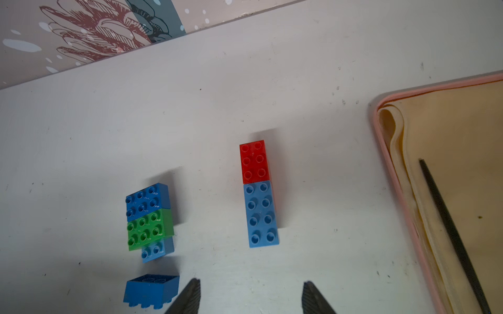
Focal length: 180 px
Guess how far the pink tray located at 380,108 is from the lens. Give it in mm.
Roughly 221 millimetres.
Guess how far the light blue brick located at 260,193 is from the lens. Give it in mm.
Roughly 198 millimetres.
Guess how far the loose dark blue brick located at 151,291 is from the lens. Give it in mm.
Roughly 196 millimetres.
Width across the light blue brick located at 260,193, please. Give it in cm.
I'd put it at 3.2 centimetres.
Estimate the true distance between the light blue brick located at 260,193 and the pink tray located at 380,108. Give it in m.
Estimated: 0.180 metres.
